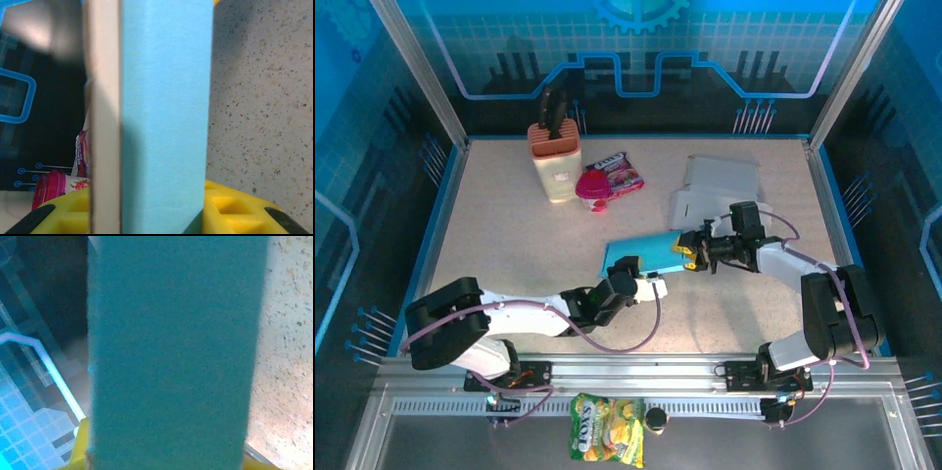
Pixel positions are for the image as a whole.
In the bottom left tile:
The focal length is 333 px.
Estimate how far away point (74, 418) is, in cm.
80.4
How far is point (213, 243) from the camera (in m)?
0.05
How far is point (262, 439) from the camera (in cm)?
35.1
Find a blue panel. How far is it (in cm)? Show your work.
Location: (174, 352)
Endpoints: (90, 341), (255, 347)
Size in pixels = sqrt((255 - 90)**2 + (347 - 341)**2) = 165 px
Actual size ~ 2.7 cm
Distance = focal length * actual size / size in pixels = 333 * 2.7 / 165 = 5.4 cm
